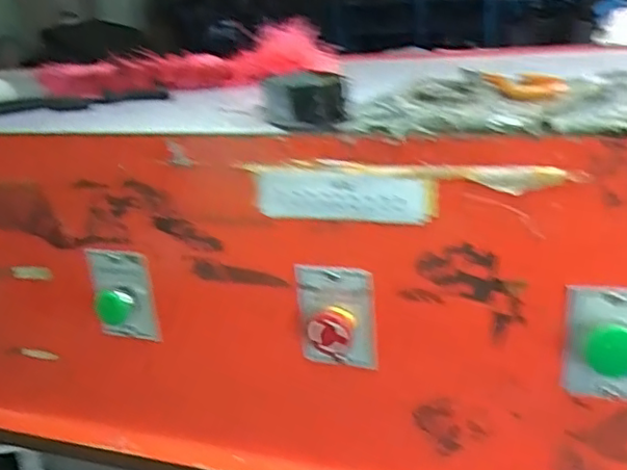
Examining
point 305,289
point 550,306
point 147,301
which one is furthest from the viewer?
point 147,301

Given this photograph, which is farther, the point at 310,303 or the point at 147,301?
the point at 147,301

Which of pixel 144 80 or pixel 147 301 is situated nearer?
pixel 147 301

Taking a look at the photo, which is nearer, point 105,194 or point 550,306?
point 550,306

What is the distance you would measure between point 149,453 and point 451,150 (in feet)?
1.495

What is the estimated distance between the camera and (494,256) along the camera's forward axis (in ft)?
1.583

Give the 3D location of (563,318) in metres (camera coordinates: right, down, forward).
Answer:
(0.184, 0.062, 0.480)

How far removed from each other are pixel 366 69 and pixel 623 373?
50.2cm

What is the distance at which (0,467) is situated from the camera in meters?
0.751

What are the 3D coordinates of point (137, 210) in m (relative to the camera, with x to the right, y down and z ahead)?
(-0.158, -0.022, 0.587)

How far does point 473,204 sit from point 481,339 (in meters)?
0.114

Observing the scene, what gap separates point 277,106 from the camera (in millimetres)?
550

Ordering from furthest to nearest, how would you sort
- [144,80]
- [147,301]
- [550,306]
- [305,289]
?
1. [144,80]
2. [147,301]
3. [305,289]
4. [550,306]

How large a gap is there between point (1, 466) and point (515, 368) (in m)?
0.593

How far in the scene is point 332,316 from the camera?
522 mm

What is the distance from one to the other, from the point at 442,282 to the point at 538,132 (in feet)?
0.439

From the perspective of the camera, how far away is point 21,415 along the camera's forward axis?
0.882 meters

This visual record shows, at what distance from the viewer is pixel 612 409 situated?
490mm

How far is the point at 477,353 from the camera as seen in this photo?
521 mm

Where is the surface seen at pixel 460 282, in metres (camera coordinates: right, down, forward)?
(0.113, 0.036, 0.502)

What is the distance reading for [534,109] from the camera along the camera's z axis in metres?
0.460

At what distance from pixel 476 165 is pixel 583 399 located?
0.199 m

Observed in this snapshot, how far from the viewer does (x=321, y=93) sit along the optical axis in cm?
49.5
